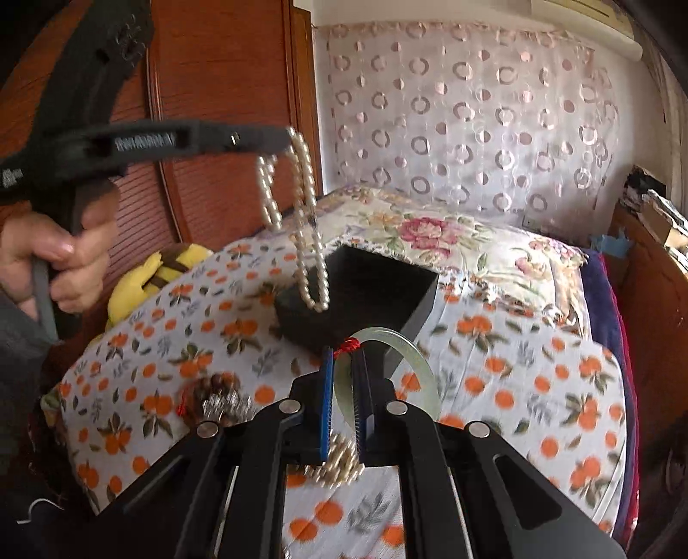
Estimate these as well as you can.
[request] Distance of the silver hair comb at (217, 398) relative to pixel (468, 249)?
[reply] approx. 97.8 centimeters
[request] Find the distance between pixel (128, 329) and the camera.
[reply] approx. 30.8 centimeters
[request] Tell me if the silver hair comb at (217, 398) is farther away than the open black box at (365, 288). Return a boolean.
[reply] false
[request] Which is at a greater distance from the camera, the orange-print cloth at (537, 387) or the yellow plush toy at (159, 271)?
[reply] the yellow plush toy
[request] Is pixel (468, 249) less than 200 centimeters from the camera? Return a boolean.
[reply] true
